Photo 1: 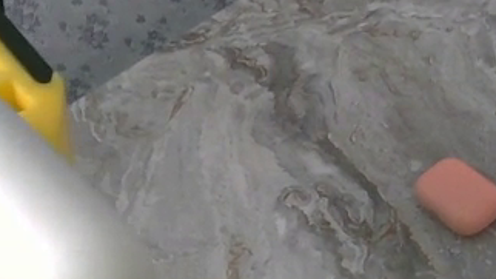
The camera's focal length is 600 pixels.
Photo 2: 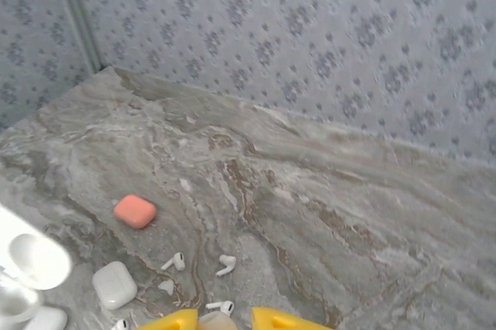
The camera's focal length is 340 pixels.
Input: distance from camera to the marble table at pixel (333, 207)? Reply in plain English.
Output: The depth is 19.2 in.
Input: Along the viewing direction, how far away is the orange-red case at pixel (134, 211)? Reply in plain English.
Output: Maybe 19.1 in.
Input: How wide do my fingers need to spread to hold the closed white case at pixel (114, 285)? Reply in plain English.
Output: I'd say 1.8 in.
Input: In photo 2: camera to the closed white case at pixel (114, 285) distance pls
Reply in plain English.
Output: Looks like 15.9 in.
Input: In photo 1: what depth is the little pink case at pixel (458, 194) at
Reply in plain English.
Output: Approximately 16.5 in.
